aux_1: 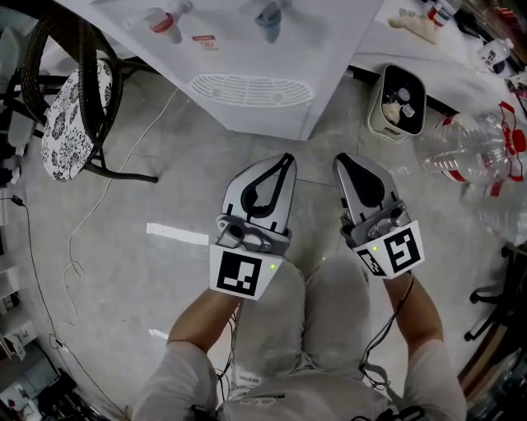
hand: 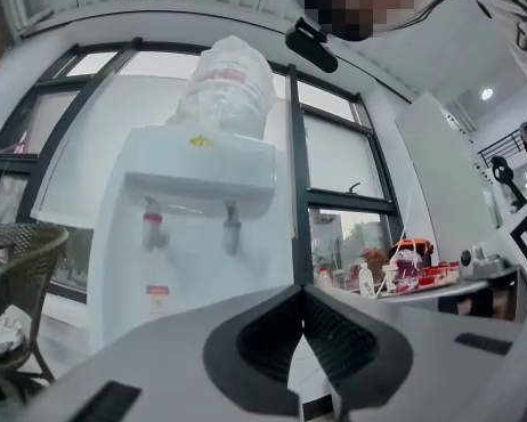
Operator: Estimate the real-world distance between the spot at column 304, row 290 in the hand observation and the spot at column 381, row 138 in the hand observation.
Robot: 183.6 cm
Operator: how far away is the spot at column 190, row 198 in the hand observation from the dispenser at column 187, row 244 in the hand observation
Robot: 7.5 cm
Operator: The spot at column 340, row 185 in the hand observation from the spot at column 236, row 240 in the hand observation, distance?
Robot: 112.2 cm
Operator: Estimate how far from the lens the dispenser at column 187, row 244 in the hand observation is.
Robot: 26.4 cm
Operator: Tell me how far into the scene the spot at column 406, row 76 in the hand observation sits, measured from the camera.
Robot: 144.1 cm
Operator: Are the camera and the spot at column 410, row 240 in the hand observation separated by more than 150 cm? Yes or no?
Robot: no
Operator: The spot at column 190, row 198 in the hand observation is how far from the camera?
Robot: 28.2 cm
